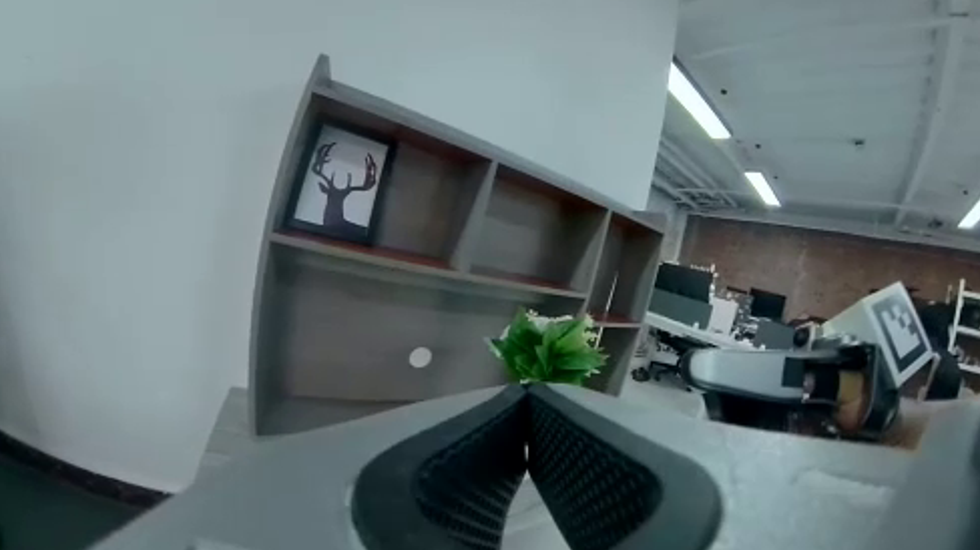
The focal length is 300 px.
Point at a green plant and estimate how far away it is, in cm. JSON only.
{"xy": [547, 346], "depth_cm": 42.3}
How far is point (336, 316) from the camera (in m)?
0.512
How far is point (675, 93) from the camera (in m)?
2.025
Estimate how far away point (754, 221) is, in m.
4.557
